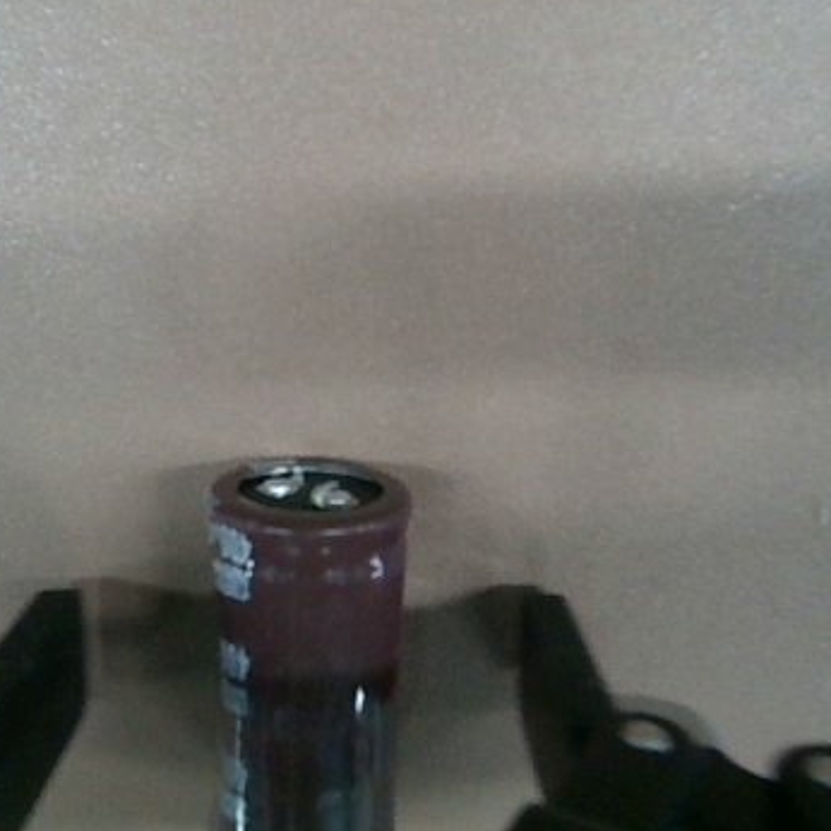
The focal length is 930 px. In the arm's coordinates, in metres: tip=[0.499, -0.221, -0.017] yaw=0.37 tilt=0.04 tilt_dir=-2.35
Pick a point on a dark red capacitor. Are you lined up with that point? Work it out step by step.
Dark red capacitor: at (308, 649)
Going straight down, the gripper lands at: (299, 660)
Error right in the image ≈ 0.006 m
Error up in the image ≈ 0.021 m
Image right, in the arm's axes = (cos(yaw), sin(yaw)) = (cos(0.37), sin(0.37)) = (0.932, 0.362)
Image up, in the arm's axes = (-sin(yaw), cos(yaw)) = (-0.362, 0.932)
Move = error right × image right + error up × image up = 0.006 × (0.932, 0.362) + 0.021 × (-0.362, 0.932) = (-0.002, 0.022) m
New position = tip + move = (0.499, -0.221) + (-0.002, 0.022) = (0.497, -0.199) m
Length of the move = √((-0.002)² + 0.022²) = 0.022 m
Lined up (within 0.02 m)? 0.022 ≥ 0.02, so no
